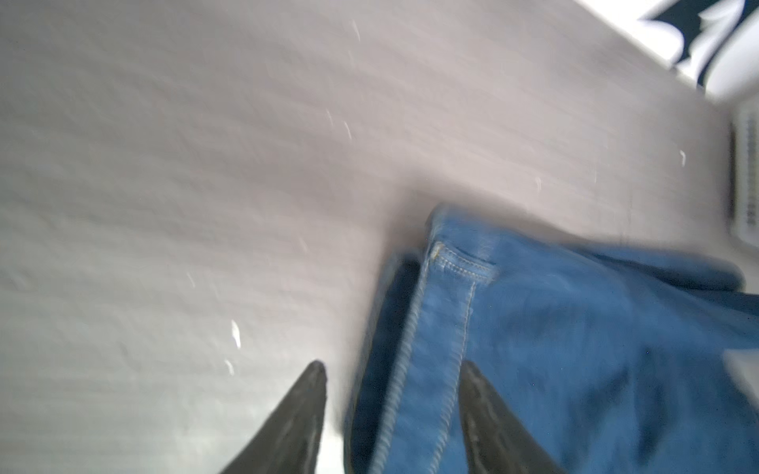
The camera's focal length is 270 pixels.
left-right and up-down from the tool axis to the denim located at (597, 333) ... right 191 mm, down 100 mm
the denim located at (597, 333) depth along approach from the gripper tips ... 111 mm
